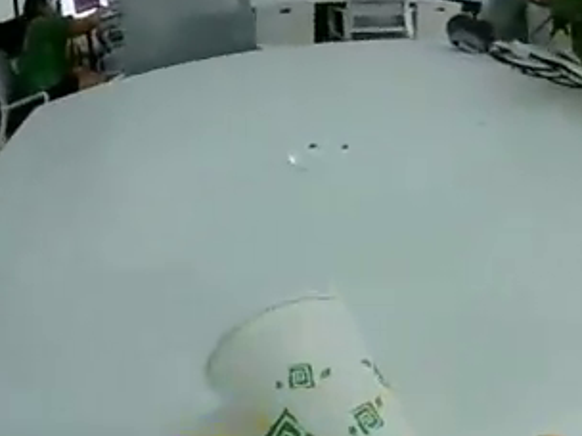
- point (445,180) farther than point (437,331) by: 14 cm
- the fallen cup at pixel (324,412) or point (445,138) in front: the fallen cup at pixel (324,412)
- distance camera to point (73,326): 25 cm
